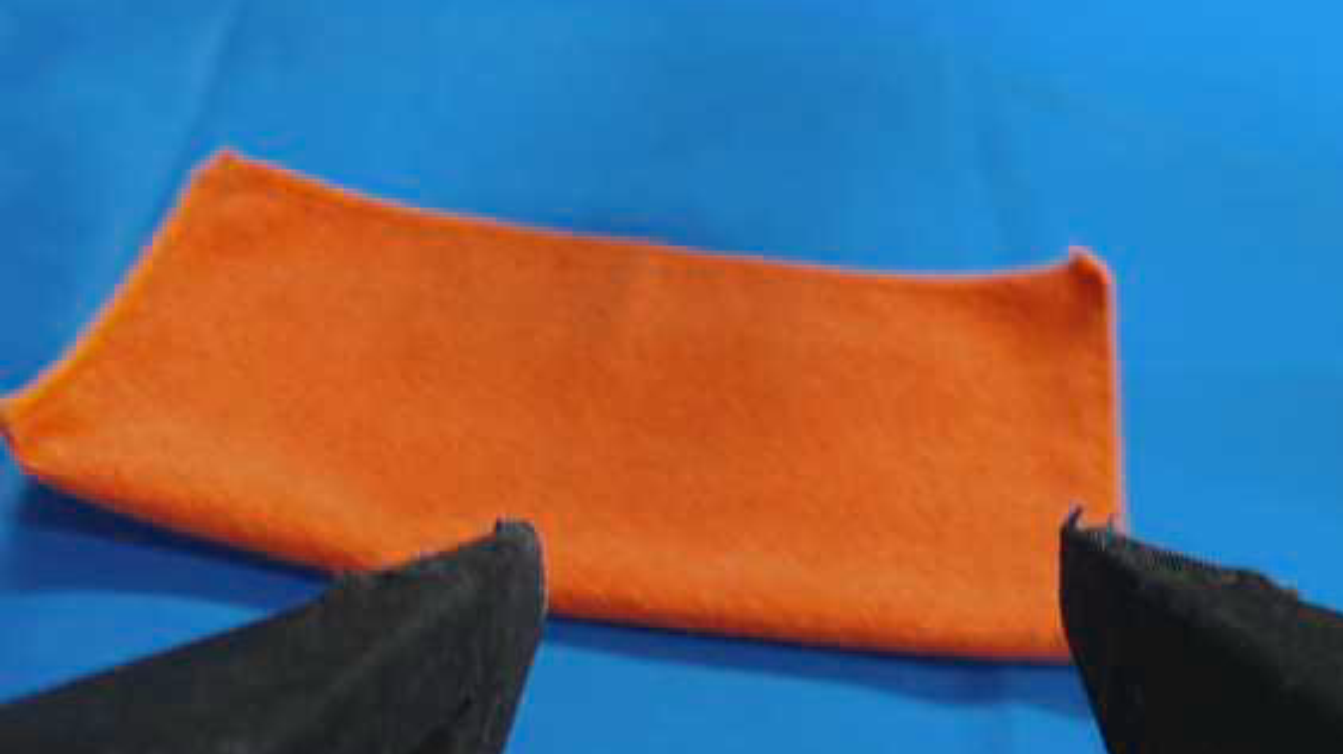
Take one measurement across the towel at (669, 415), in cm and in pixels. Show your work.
Physical size ≈ 29.9 cm
Opposite edges: (71, 349), (1119, 466)
Size in the image = sqrt((1119 - 71)^2 + (466 - 349)^2) = 1055 px
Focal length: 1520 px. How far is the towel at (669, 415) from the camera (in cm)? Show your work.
Depth = focal length * physical size / size in the image = 1520 * 29.9 / 1055 = 43.1 cm
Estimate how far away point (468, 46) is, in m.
0.569
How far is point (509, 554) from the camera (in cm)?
14.9
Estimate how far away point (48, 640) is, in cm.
37.5
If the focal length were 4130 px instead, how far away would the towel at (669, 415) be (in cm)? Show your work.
Depth = focal length * physical size / size in the image = 4130 * 29.9 / 1055 = 117.0 cm
